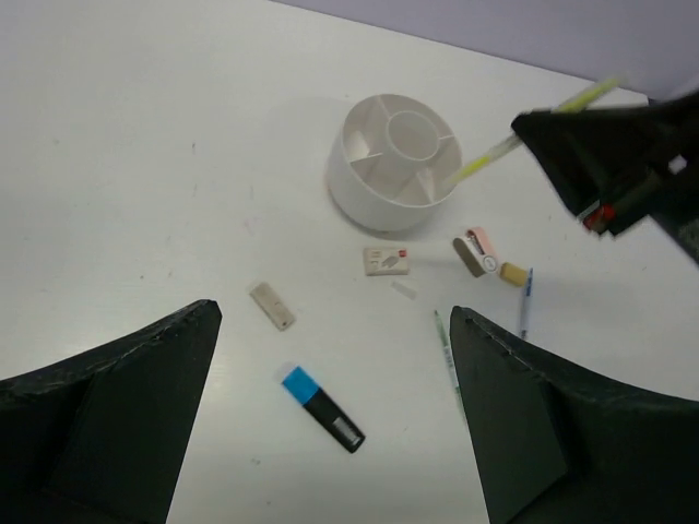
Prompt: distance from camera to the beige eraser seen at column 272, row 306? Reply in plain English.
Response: Approximately 465mm.

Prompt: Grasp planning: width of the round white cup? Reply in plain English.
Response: Maybe 145mm.

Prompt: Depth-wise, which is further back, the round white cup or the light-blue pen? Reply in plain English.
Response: It would be the light-blue pen.

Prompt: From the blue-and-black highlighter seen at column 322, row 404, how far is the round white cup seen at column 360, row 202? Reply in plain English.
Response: Close to 221mm.

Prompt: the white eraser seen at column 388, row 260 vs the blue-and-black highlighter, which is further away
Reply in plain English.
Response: The white eraser is further away.

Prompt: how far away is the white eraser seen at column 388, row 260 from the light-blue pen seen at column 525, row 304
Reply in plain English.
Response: Roughly 207mm.

